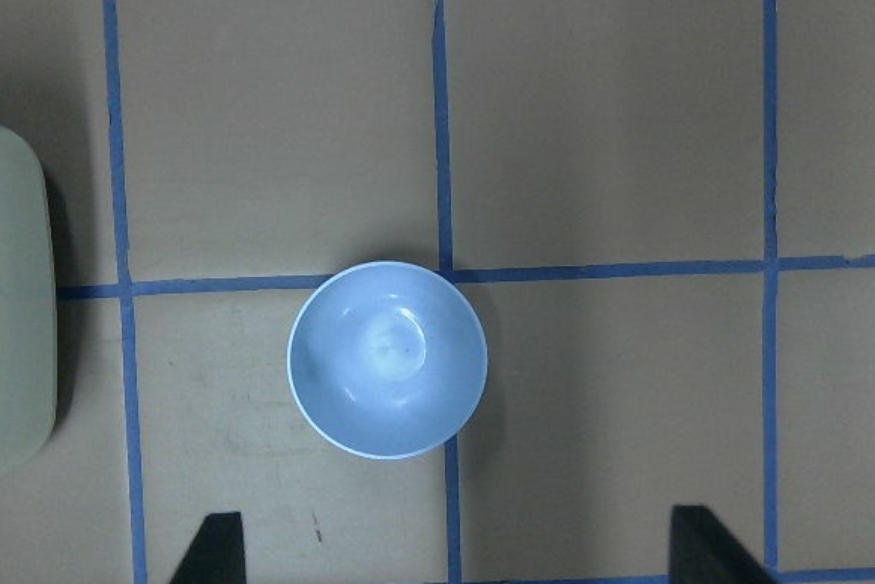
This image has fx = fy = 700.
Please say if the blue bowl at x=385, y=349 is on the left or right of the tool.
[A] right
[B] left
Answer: [B] left
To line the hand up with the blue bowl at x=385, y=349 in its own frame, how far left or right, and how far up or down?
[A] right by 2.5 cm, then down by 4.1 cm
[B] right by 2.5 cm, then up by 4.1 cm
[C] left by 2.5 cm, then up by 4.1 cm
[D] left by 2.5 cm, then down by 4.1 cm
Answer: [D] left by 2.5 cm, then down by 4.1 cm
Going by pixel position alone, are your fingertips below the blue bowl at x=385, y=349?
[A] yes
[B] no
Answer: [A] yes
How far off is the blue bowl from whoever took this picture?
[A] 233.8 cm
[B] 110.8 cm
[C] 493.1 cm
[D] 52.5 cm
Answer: [D] 52.5 cm
